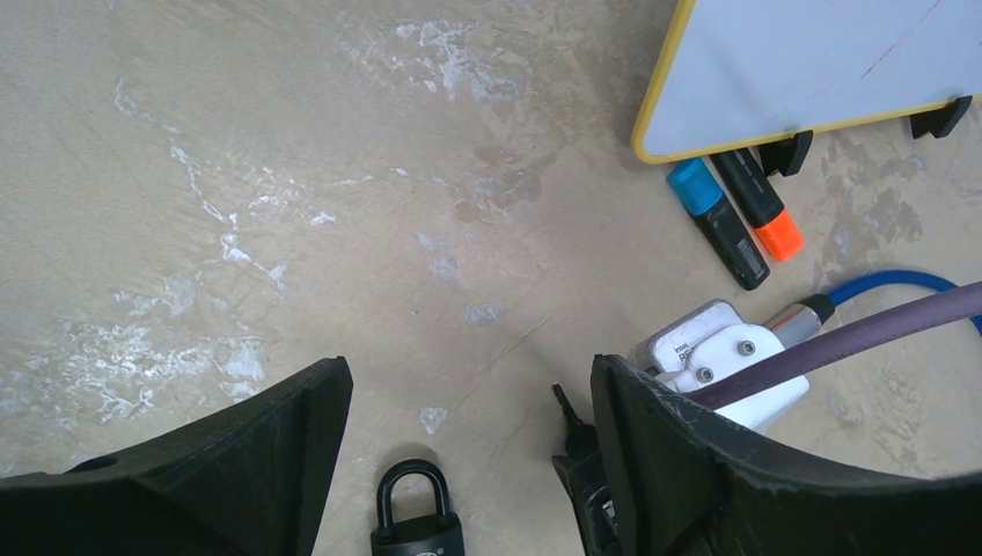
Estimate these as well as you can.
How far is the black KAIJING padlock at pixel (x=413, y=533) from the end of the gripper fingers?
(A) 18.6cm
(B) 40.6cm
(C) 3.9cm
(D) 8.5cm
A
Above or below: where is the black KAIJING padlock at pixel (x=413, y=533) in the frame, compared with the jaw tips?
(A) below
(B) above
A
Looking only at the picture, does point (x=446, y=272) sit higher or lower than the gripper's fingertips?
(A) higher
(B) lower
A
